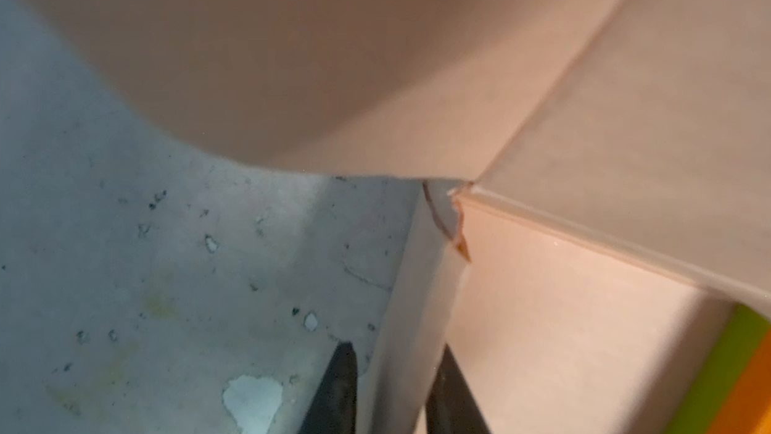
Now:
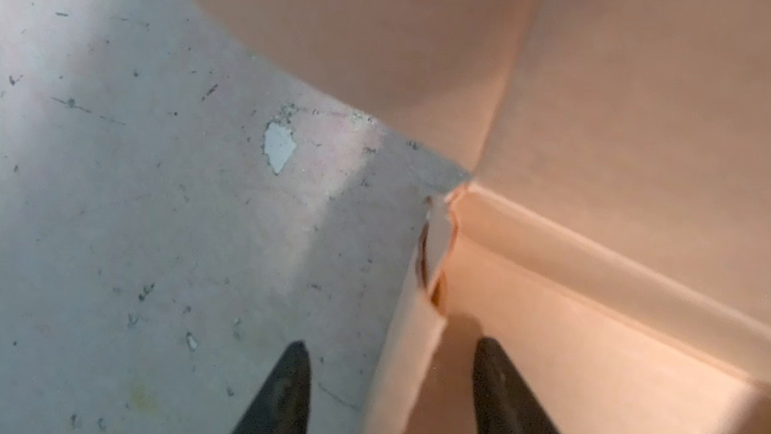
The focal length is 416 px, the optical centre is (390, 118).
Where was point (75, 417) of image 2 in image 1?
[81, 333]
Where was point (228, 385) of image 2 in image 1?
[251, 281]
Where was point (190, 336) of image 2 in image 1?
[208, 238]
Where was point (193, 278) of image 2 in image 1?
[211, 181]
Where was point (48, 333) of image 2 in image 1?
[43, 252]
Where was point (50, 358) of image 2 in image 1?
[47, 277]
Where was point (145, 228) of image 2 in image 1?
[153, 135]
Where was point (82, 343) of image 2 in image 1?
[86, 258]
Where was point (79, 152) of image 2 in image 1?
[70, 60]
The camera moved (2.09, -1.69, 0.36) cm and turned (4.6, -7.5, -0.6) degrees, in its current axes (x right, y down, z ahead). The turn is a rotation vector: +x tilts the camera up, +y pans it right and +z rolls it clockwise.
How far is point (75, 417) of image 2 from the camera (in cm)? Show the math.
Same point in image 1: (81, 333)
Lens distortion: small, but non-square pixels can throw off triangulation
Estimated depth ≈ 13.3 cm
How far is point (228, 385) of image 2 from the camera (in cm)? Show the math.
Same point in image 1: (251, 281)
Lens distortion: small, but non-square pixels can throw off triangulation
Estimated depth ≈ 11.8 cm
